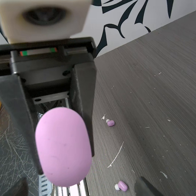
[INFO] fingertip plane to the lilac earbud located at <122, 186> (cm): 11.6
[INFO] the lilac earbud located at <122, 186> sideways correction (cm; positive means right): 8.9
